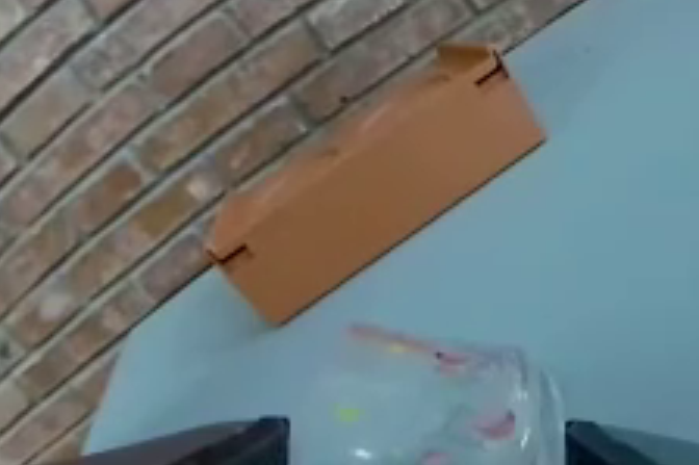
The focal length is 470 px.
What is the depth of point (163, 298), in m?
0.546
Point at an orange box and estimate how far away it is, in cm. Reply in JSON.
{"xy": [332, 210], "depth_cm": 30.9}
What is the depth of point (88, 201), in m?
0.492
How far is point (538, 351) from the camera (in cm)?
19.5
